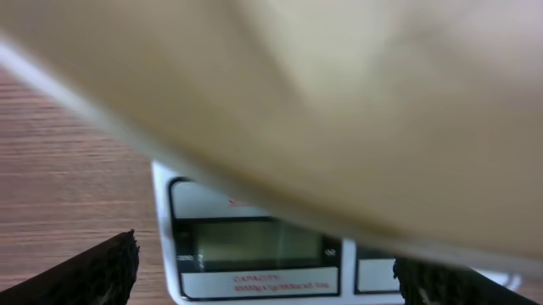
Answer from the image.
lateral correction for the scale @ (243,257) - 1.0 centimeters to the left
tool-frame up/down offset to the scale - 1.5 centimeters down
